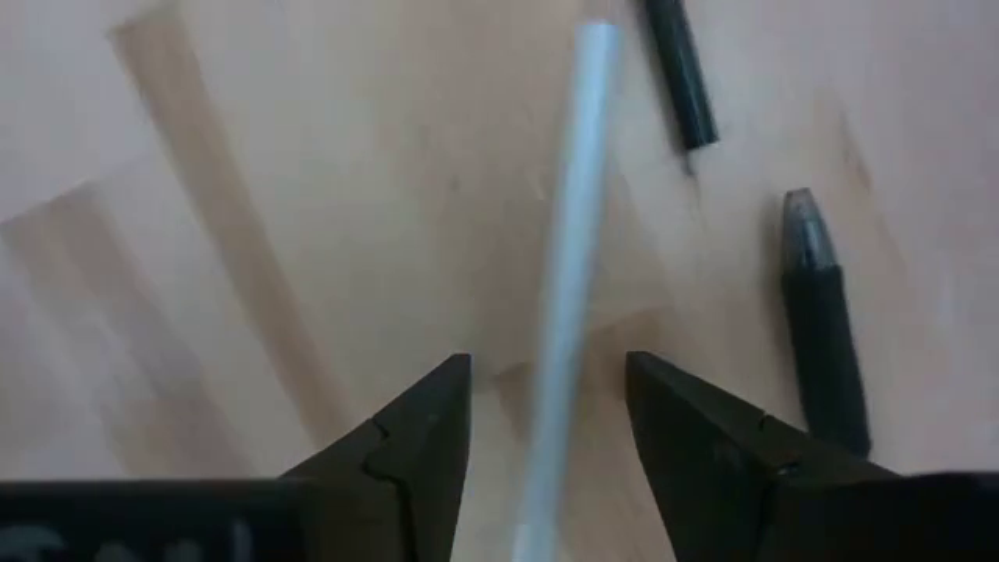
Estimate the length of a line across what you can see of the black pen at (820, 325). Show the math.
True size ≈ 1.1 cm
Opposite edges: (789, 331), (849, 320)
Size in pixels = √((849 − 789)² + (331 − 320)²) = 61 px
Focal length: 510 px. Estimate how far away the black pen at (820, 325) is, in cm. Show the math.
Distance = focal length × true size ÷ size in pixels = 510 × 1.1 ÷ 61 = 9.2 cm
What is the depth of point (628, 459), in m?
0.11
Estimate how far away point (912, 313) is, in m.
0.11
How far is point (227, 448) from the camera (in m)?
0.12
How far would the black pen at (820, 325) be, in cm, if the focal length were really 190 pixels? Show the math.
Distance = focal length × true size ÷ size in pixels = 190 × 1.1 ÷ 61 = 3.4 cm
